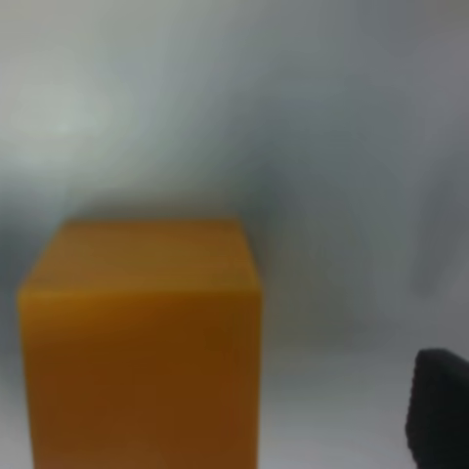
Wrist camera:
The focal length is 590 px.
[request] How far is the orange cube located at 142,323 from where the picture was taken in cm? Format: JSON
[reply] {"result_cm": 11}
